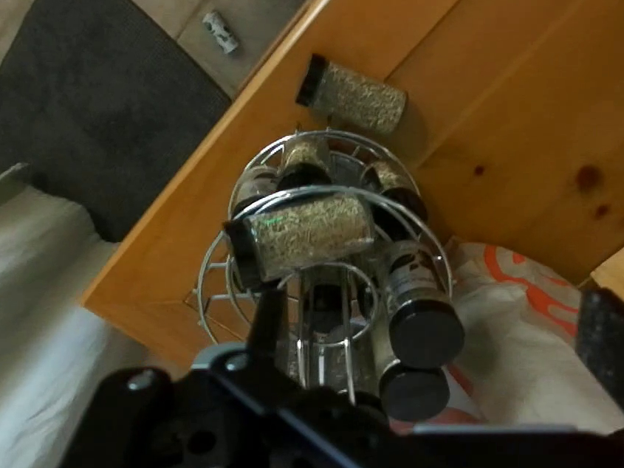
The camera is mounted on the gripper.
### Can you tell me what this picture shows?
It shows a view from above of a round metal wire rack holding black-capped jars on a wooden surface, with another jar lying beside it and dark gripper parts along the bottom edge.

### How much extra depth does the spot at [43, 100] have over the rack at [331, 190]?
About 1039 mm

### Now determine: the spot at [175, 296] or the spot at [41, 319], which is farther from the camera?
The spot at [41, 319]

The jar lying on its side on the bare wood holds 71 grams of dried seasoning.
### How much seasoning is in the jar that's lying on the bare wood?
It holds 71 grams of seasoning.

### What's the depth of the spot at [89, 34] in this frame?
About 1304 mm

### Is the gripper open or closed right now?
The gripper looks open, with its dark fingers spread apart.

